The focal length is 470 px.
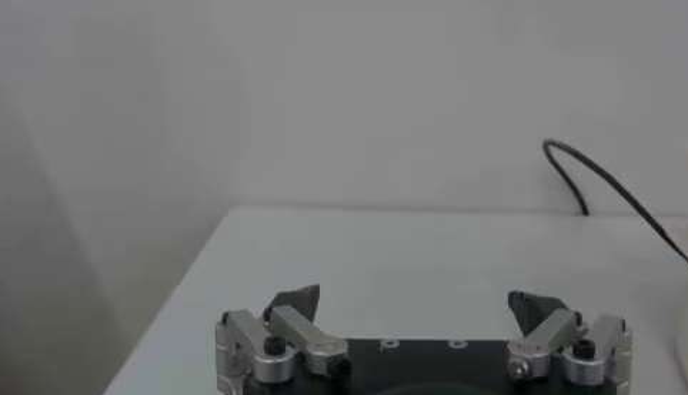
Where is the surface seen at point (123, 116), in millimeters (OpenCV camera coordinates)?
(-253, -94, 566)

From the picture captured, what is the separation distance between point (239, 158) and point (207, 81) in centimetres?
9.6

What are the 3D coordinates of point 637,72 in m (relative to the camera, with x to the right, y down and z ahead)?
(0.330, -0.141, 0.493)

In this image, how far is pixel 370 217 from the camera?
0.580 metres

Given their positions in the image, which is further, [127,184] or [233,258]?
[127,184]

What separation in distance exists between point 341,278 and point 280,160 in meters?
0.179

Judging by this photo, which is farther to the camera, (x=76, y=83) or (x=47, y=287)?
(x=47, y=287)

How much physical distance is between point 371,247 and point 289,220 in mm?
113

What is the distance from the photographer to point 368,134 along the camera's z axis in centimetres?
55.4

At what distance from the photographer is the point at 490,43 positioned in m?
0.495

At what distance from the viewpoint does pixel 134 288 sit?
67.5 centimetres

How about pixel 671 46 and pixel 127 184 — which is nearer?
pixel 671 46

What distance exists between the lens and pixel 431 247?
520 millimetres

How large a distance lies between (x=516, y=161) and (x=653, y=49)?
0.632 ft

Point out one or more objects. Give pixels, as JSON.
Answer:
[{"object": "black cord", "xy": [615, 183]}]

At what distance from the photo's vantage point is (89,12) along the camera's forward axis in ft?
1.695

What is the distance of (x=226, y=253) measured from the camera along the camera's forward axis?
51.5 centimetres

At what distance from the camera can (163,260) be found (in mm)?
649
